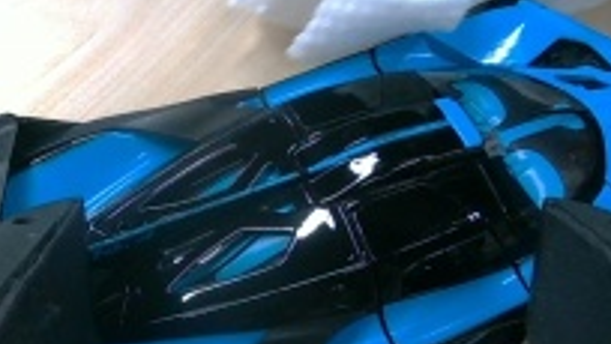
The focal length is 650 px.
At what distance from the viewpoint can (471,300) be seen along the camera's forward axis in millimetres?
89

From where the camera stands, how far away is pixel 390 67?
4.87 inches

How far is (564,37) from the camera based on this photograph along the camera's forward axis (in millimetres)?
132

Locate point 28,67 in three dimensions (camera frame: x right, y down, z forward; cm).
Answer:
(-7.2, -2.7, 16.3)

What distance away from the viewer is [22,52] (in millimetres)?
166

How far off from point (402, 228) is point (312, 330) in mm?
21

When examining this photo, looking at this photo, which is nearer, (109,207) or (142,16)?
(109,207)

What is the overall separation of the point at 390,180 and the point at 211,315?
36 mm

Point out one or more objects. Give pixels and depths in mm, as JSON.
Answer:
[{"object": "toy car", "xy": [333, 276], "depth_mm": 98}]

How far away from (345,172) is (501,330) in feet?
0.109

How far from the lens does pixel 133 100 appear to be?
0.157m

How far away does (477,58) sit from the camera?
13.0 cm

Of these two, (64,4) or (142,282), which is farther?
(64,4)

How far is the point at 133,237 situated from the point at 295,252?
0.025 m

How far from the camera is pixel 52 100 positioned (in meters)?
0.157

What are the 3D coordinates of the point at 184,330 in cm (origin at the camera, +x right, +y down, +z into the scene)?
(-1.6, 2.1, 8.4)

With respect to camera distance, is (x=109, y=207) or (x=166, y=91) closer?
(x=109, y=207)

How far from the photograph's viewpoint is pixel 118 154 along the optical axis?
9.6 cm
